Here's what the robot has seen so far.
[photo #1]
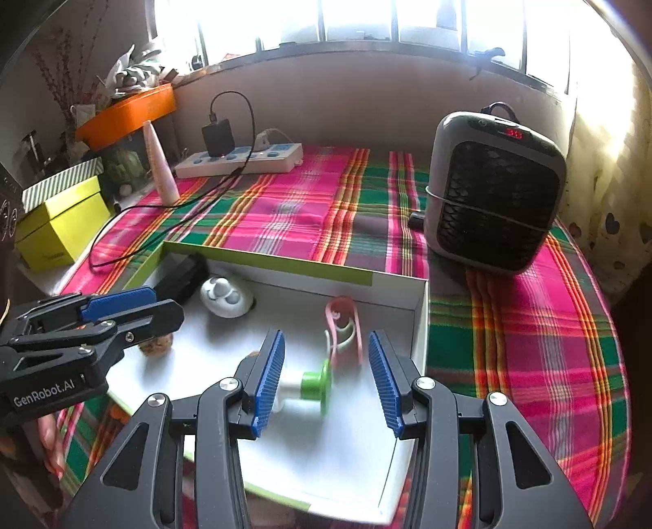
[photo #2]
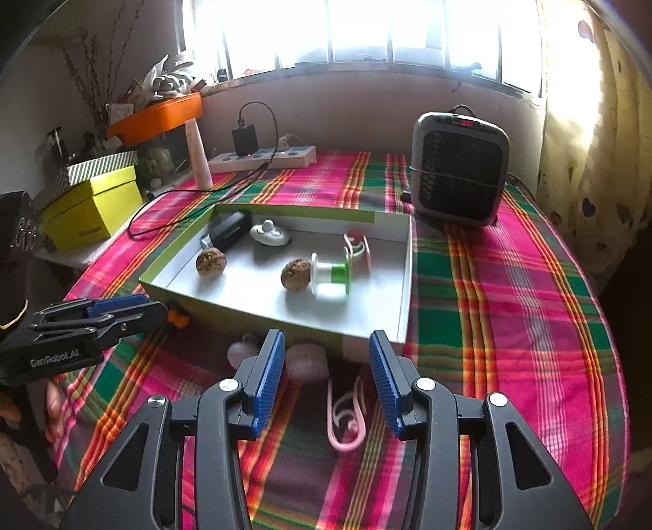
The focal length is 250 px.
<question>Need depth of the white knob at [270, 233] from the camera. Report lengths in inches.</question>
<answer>10.0</answer>
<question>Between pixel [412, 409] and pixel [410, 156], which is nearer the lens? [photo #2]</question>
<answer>pixel [412, 409]</answer>
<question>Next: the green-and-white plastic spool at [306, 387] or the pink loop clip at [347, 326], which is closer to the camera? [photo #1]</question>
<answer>green-and-white plastic spool</answer>
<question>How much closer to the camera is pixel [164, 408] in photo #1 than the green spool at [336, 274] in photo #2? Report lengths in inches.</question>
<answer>5.5</answer>
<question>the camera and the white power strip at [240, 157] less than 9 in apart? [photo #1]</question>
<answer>Nope.</answer>
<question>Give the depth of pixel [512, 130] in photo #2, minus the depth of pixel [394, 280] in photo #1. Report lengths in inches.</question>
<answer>9.7</answer>
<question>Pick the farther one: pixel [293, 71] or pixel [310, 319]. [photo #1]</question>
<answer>pixel [293, 71]</answer>
